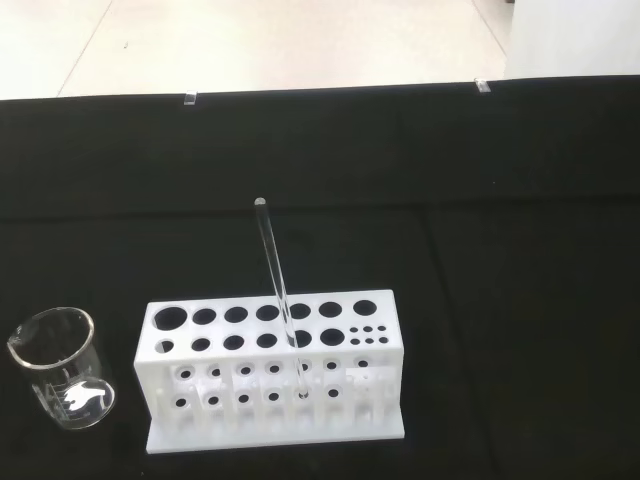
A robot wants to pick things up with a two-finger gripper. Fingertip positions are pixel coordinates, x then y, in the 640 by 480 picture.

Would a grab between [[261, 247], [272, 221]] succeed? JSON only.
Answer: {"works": true}

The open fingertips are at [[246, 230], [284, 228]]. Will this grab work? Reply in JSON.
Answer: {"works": true}

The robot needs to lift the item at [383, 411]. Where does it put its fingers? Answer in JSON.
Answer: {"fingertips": [[226, 229], [303, 225]]}

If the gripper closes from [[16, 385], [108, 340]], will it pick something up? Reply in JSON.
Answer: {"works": true}

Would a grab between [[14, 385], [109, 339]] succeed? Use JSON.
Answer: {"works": true}

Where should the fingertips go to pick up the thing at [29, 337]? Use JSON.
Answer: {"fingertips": [[6, 379], [110, 332]]}

